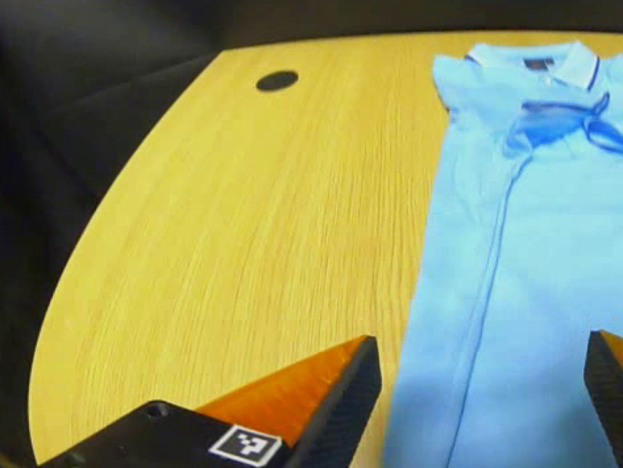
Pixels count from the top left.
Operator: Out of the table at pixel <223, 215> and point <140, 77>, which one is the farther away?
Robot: point <140, 77>
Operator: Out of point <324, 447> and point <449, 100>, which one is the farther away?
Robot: point <449, 100>
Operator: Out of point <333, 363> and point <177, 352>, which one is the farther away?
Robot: point <177, 352>
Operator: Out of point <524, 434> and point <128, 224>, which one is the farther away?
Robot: point <128, 224>
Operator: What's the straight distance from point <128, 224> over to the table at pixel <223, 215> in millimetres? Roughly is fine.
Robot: roughly 96 millimeters
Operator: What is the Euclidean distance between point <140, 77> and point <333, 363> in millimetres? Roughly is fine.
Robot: roughly 641 millimeters
